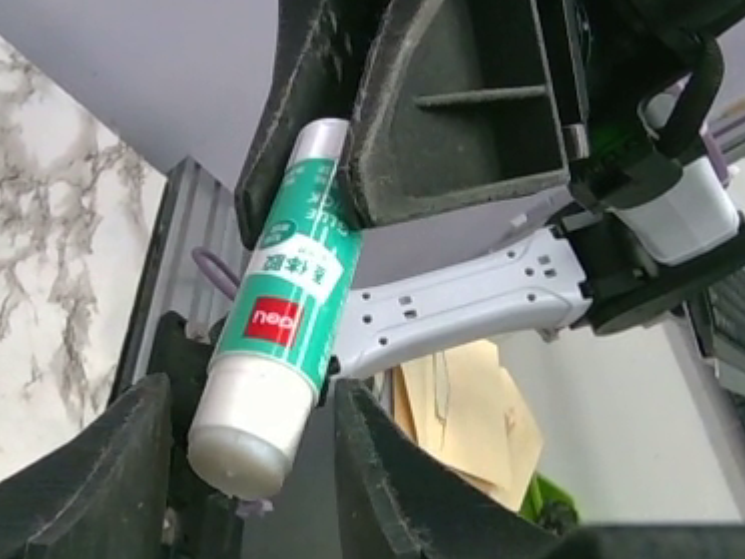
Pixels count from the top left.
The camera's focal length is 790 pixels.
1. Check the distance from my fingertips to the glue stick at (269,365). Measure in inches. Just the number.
1.0
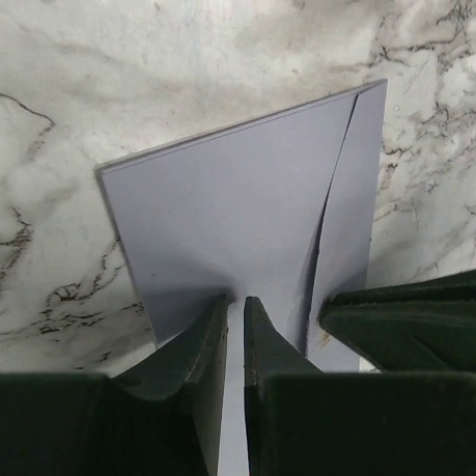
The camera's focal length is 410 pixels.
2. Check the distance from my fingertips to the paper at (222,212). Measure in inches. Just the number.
1.4
